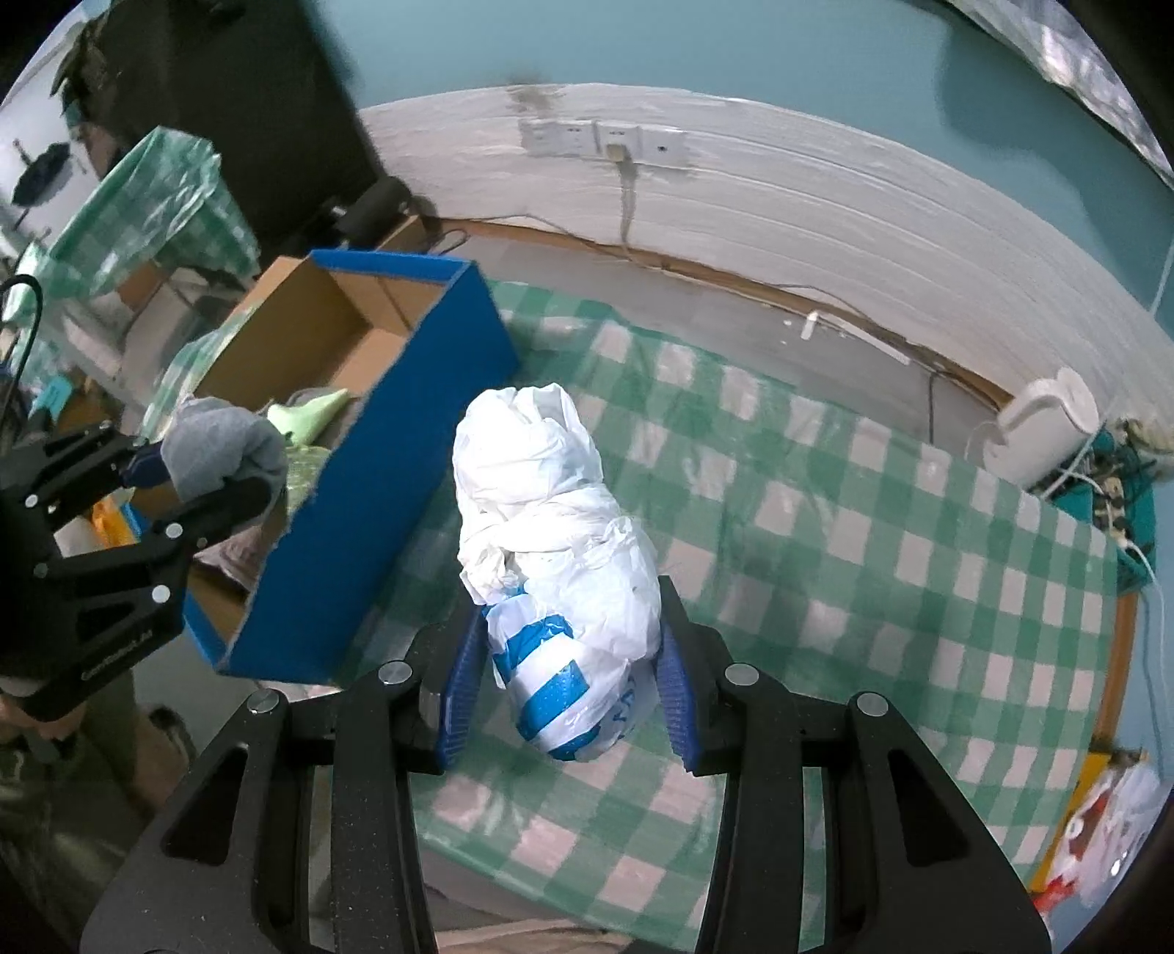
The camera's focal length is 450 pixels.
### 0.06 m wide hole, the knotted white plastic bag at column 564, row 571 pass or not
Yes.

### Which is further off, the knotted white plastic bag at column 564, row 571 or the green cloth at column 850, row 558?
The green cloth.

